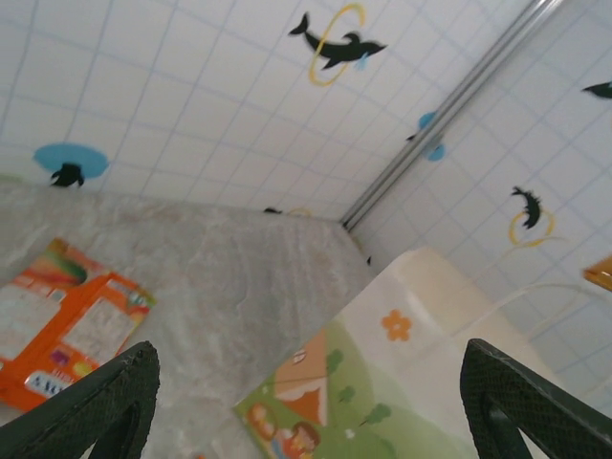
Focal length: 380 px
If the bag @ x=402, y=382 were pushed directly away from the centre of the photo, which way would it move in the image, right or left?
Answer:
right
Nudging the orange-white packet @ x=62, y=325 sideways with fingers on its left side in the camera's view: toward the gripper or away from the gripper?
Answer:
toward the gripper
